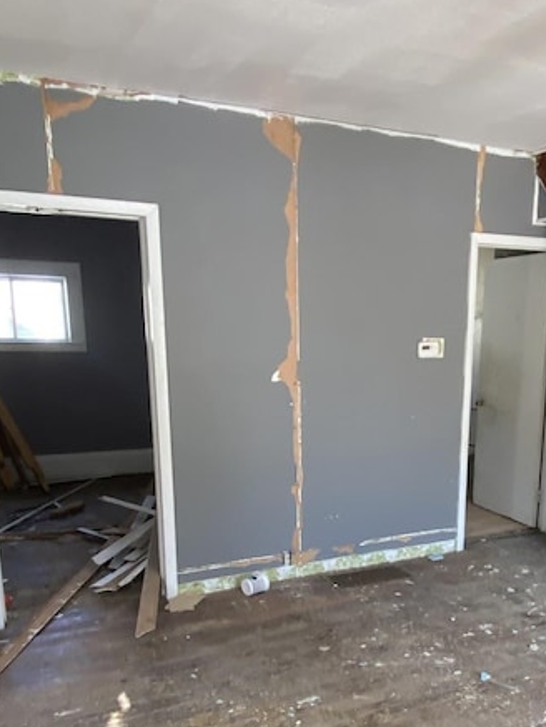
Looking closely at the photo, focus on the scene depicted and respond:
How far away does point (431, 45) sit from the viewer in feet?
9.16

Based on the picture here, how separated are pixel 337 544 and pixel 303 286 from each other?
1.56 m

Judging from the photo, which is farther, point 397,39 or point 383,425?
point 383,425

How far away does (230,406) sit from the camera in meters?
3.85

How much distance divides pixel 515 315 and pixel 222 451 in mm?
2591

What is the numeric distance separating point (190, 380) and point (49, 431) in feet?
12.2

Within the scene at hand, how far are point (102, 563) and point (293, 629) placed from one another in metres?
1.56

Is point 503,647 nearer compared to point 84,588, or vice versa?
point 503,647

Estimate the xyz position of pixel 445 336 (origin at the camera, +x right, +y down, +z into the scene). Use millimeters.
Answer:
(1101, -154, 4289)

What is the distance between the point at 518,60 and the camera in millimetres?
2882

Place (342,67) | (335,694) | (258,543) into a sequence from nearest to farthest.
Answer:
(335,694), (342,67), (258,543)

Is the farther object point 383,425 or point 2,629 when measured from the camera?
point 383,425

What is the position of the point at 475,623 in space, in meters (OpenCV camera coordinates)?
(1.05, 1.35, 3.23)

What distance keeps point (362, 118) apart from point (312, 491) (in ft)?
6.80

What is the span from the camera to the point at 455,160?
424cm

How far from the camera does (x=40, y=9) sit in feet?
9.01

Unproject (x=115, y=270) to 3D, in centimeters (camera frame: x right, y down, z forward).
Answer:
(-151, -84, 727)

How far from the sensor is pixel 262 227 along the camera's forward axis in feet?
12.8

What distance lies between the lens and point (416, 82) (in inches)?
128

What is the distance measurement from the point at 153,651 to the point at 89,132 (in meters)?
2.47

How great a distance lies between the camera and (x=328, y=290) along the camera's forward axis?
4021 mm

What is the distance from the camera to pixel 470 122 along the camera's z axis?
381 cm

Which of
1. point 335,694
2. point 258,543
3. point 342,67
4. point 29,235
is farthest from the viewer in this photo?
point 29,235
